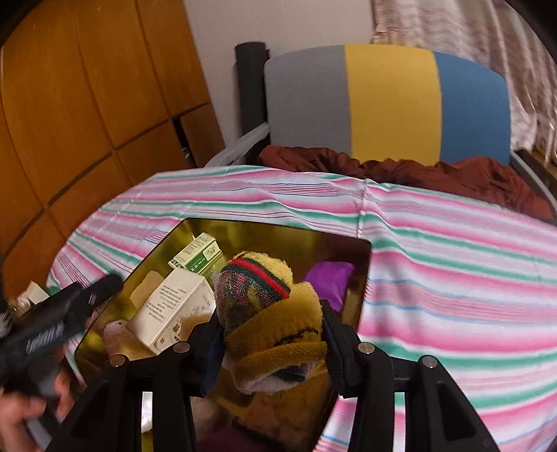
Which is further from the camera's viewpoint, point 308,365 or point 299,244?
point 299,244

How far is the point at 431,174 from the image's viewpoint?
1.189ft

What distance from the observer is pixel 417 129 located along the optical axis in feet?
2.25

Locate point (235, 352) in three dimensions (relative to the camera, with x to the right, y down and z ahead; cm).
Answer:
(-1.9, 5.5, 8.5)

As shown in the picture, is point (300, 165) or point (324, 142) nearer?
point (300, 165)

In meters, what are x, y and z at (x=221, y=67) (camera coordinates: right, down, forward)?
(-0.331, -0.981, 1.082)

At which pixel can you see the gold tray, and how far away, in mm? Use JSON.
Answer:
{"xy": [278, 229], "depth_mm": 263}

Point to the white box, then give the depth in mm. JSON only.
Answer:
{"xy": [172, 311], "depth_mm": 185}

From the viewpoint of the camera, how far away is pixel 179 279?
0.724 feet

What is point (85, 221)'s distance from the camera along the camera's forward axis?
603 millimetres

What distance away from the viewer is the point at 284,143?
0.97 m

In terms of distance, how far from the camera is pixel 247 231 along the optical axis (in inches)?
11.36

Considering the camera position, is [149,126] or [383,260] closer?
[383,260]

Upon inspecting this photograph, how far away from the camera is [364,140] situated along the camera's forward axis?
2.668 feet

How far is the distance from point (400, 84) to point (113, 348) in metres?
1.05

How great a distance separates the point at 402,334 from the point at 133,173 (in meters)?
1.10

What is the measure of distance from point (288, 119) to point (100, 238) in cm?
85.1

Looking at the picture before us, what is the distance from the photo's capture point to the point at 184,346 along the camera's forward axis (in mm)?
73

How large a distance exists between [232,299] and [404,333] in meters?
0.17
